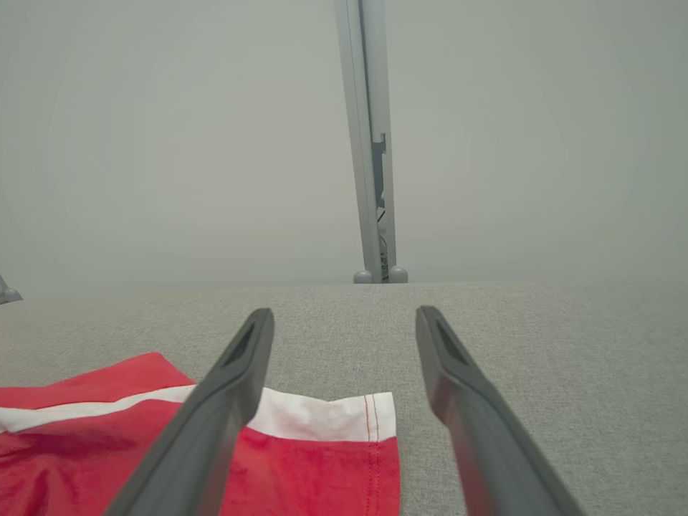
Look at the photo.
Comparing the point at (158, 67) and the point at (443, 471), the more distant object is the point at (158, 67).
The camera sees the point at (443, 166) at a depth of 0.639 meters.
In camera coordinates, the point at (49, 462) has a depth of 0.189 meters.
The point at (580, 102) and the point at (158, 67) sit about 0.695 meters from each other.
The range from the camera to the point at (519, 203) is 0.642 meters.
